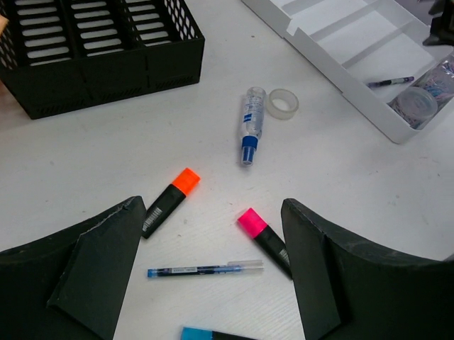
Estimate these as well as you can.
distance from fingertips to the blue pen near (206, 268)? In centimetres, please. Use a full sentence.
The distance from the fingertips to the blue pen near (206, 268) is 21 cm.

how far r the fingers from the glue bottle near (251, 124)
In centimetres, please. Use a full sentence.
Measured from the fingertips, the glue bottle near (251, 124) is 27 cm away.

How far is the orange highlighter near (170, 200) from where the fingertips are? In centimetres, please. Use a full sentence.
The orange highlighter near (170, 200) sits 21 cm from the gripper's fingertips.

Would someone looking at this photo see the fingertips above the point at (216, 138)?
No.

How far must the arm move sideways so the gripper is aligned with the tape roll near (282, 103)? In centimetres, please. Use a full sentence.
The horizontal offset in the image from the tool tip to the tape roll near (282, 103) is 11 cm to the right.

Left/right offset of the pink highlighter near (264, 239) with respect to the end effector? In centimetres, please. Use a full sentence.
Lining my fingers up with the pink highlighter near (264, 239) takes a sideways move of 6 cm to the right.

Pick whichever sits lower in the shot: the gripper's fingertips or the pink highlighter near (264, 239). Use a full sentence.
The pink highlighter near (264, 239) is lower in the shot.

